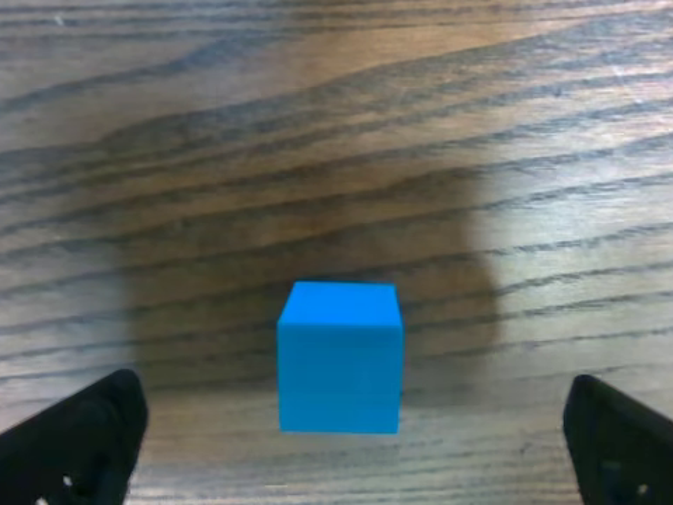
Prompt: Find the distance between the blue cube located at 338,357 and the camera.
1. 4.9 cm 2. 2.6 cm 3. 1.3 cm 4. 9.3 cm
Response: 4

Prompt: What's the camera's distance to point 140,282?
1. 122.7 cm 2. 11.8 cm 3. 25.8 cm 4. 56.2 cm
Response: 2

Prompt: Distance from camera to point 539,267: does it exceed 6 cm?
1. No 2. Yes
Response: 2

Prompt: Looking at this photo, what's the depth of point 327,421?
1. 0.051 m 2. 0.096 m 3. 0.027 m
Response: 2

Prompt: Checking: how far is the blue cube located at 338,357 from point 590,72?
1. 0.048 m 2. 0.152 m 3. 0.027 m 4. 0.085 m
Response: 4

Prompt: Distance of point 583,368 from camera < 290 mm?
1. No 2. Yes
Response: 2

